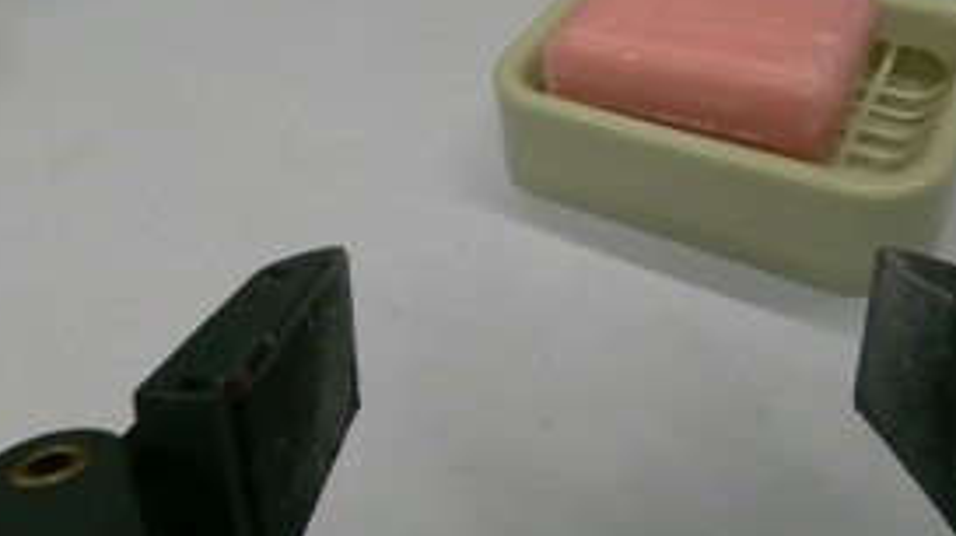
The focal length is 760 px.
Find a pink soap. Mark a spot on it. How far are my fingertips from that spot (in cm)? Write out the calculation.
Where the fingertips would meet: pixel (604, 328), depth: about 11.2 cm
Pink soap: pixel (709, 47), depth: about 18.5 cm
Ahead = object depth - fingertip depth = 18.5 - 11.2 = 7.3 cm
Right of the fingertips: about 3.1 cm
Down from the fingertips: about -6.3 cm
Straight-line distance = sqrt(ahead^2 + right^2 + down^2) = sqrt(7.3^2 + 3.1^2 + (-6.3)^2) = 10.1 cm
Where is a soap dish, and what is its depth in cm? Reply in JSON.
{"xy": [789, 215], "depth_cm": 17.9}
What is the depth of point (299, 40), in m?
0.300
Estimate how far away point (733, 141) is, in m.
0.189
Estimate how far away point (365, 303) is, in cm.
20.9
